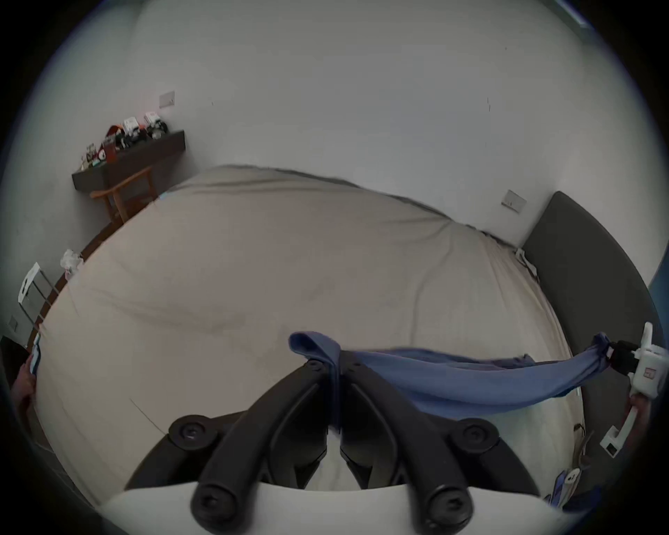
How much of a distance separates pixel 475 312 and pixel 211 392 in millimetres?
655

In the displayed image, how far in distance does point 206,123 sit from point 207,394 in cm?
129.2

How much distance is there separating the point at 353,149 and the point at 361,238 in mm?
507

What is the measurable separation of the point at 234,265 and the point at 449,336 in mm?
547

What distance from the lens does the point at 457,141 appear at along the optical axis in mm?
680

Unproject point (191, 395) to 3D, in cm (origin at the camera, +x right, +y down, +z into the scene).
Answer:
(-23.5, 20.9, 22.5)

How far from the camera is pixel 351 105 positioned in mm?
681

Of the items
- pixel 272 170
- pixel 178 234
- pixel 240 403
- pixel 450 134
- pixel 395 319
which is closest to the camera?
pixel 240 403

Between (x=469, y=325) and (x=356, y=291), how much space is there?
32.5 cm

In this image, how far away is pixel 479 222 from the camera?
3.009 ft

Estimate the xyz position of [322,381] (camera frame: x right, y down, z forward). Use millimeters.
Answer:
(-6, 53, 83)

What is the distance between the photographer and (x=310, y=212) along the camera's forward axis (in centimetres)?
68.2

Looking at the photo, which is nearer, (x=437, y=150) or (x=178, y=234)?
(x=178, y=234)

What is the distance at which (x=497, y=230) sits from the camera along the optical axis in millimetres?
915

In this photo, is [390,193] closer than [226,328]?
No

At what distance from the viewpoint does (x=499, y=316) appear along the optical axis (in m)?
0.476

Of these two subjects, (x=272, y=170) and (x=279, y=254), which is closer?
(x=279, y=254)

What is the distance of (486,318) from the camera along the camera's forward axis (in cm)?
46.2

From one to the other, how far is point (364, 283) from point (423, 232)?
0.421 m

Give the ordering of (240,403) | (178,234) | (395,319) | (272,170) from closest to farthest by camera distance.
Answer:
(240,403) → (395,319) → (178,234) → (272,170)

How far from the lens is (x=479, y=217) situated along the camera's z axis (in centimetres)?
90.0

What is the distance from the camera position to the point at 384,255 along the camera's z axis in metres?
0.577

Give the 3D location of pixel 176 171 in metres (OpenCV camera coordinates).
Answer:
(-1.132, -0.696, 1.006)
